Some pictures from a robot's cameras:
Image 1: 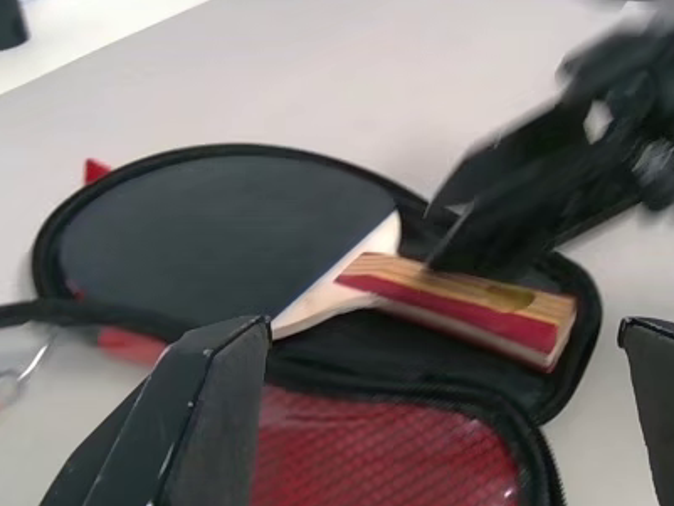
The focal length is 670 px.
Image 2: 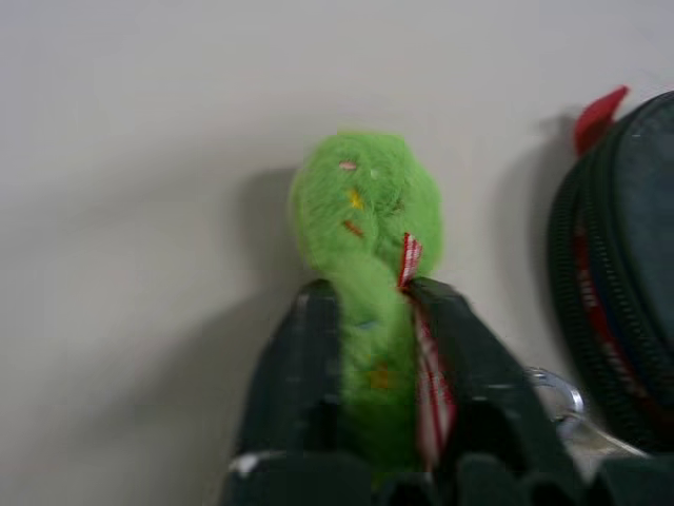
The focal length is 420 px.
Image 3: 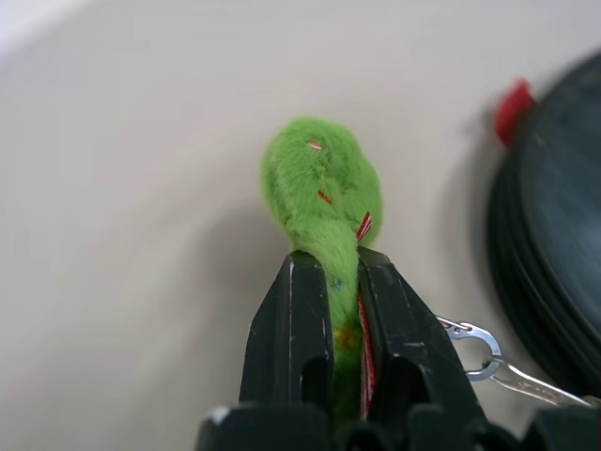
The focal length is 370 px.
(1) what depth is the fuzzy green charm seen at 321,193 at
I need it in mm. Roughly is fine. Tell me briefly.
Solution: Looks like 98 mm.
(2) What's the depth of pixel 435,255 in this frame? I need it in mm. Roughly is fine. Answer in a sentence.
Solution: It's about 134 mm away.
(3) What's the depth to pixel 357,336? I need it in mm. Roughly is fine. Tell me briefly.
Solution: 77 mm.
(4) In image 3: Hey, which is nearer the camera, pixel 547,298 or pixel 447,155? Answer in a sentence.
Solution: Pixel 547,298 is closer.
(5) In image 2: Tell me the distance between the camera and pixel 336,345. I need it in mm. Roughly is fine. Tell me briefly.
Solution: 70 mm.
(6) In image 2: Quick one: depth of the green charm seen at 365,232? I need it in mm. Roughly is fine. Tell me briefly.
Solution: 97 mm or so.
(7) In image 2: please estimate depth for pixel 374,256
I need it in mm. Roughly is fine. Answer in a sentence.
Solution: That's 97 mm.
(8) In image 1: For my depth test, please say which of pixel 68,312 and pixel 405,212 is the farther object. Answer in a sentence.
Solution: It would be pixel 405,212.
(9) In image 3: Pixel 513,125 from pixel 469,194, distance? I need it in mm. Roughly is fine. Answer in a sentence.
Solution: I get 34 mm.
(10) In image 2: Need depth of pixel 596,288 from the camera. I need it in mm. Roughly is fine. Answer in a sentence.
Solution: It's 112 mm away.
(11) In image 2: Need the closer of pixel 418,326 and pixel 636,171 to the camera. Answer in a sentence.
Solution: It's pixel 418,326.
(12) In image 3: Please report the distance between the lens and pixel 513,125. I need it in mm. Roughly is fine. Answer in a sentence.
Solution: I'd estimate 146 mm.
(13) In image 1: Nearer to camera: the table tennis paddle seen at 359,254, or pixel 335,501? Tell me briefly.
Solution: Pixel 335,501, by the look of it.
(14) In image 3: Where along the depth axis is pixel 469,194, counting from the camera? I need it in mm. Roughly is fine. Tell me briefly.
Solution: Roughly 143 mm.
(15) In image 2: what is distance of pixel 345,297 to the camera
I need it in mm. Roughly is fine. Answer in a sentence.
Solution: Its depth is about 88 mm.
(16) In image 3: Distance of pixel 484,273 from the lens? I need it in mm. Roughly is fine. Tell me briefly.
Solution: 127 mm or so.
